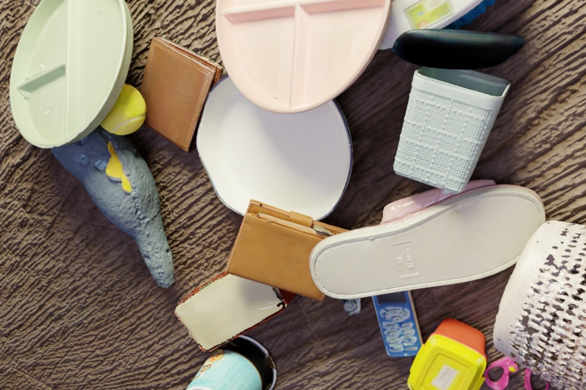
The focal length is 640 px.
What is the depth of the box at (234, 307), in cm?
88.1
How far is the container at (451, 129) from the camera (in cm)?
67.6
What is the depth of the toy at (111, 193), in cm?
88.1
